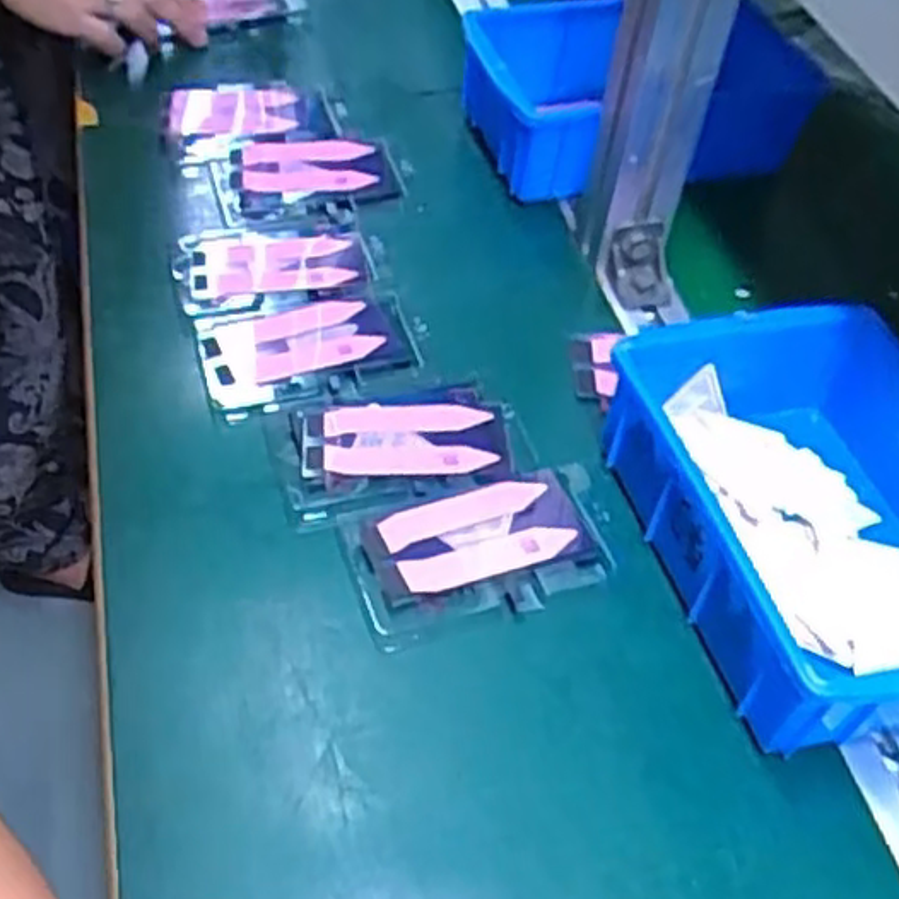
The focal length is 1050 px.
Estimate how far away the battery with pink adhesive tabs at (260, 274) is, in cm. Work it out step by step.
Edge pixels: (174, 279), (364, 248)
Actual size ≈ 11.5 cm
Size in pixels = √((364 − 174)² + (279 − 248)²) = 193 px
Depth = focal length × actual size ÷ size in pixels = 1050 × 11.5 ÷ 193 = 62.6 cm
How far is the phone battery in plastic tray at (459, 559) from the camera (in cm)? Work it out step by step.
Edge pixels: (357, 593), (595, 528)
Actual size ≈ 11.6 cm
Size in pixels = √((595 − 357)² + (593 − 528)²) = 247 px
Depth = focal length × actual size ÷ size in pixels = 1050 × 11.6 ÷ 247 = 49.3 cm
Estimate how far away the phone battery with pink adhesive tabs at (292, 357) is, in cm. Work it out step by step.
Edge pixels: (201, 373), (405, 332)
Actual size ≈ 11.4 cm
Size in pixels = √((405 − 201)² + (373 − 332)²) = 208 px
Depth = focal length × actual size ÷ size in pixels = 1050 × 11.4 ÷ 208 = 57.5 cm
